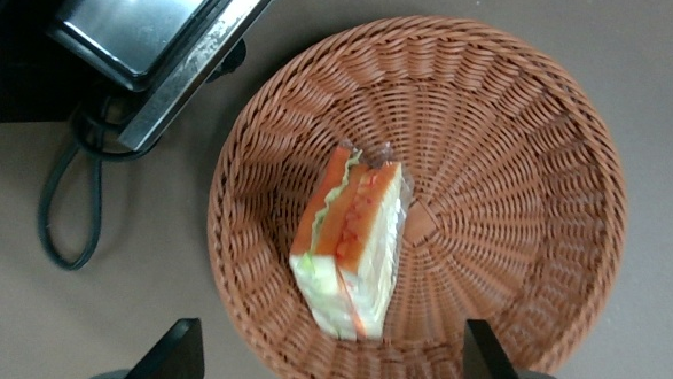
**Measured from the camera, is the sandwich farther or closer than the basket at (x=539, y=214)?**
closer

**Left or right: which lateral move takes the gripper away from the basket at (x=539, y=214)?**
left

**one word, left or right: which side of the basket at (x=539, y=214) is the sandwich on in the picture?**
left

